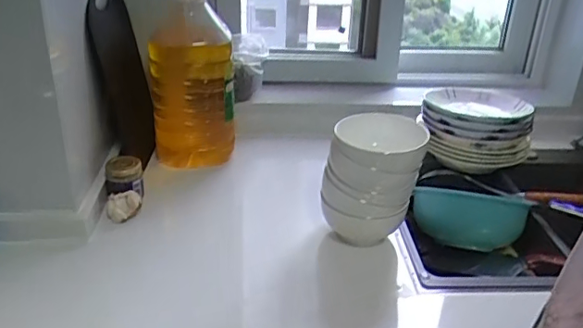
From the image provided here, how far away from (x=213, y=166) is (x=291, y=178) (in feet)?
0.635

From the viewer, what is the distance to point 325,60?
1.291 meters

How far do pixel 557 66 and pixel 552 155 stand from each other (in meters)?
0.212

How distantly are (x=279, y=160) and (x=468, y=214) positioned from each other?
391 mm

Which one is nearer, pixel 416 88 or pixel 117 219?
pixel 117 219

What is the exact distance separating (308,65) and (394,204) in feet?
2.108

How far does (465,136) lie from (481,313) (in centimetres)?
30.4

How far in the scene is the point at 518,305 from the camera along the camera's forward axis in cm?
79.8

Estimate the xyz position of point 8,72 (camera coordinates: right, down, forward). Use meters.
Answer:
(-0.453, -0.146, 0.862)

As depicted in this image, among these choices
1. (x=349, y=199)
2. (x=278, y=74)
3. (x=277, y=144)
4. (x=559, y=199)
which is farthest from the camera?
(x=278, y=74)

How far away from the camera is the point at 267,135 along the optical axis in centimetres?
111.8

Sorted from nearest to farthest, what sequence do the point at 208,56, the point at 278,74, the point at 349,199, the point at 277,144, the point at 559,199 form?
the point at 349,199
the point at 559,199
the point at 208,56
the point at 277,144
the point at 278,74

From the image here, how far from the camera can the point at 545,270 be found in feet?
2.423

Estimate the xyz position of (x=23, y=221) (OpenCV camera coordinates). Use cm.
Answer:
(-37.5, 8.1, 75.2)

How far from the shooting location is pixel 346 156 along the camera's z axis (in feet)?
2.348

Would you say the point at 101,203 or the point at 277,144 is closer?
the point at 101,203

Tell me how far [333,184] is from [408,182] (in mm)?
101

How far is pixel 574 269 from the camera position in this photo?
0.269 m

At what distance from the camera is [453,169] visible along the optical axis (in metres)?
0.963

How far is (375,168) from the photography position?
71.2 cm

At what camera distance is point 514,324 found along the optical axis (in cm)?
80.4

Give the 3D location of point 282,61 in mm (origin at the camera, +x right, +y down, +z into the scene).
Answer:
(-21, -240, 1262)

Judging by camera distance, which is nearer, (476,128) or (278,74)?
(476,128)
